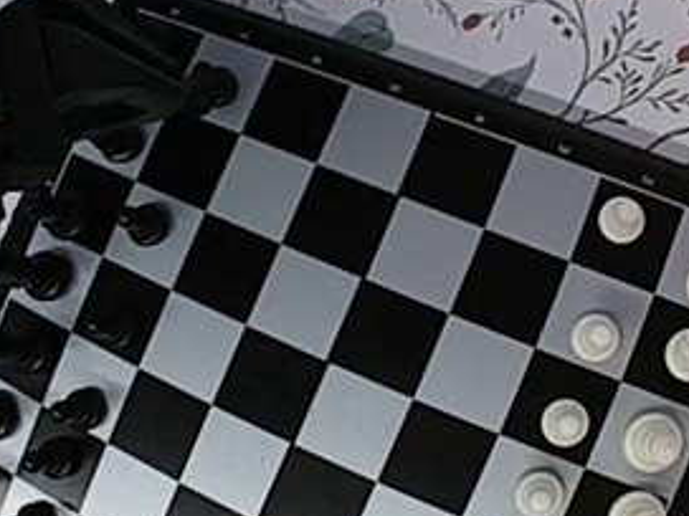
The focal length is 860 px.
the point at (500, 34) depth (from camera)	31.9cm
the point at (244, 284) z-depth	30.8cm
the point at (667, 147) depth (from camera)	30.2cm
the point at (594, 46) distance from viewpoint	31.2cm
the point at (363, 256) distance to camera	30.2cm
